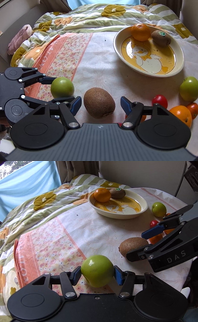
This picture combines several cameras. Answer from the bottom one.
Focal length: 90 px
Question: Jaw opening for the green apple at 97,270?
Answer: around 1.8 inches

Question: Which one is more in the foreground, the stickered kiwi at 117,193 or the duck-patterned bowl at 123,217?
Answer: the duck-patterned bowl

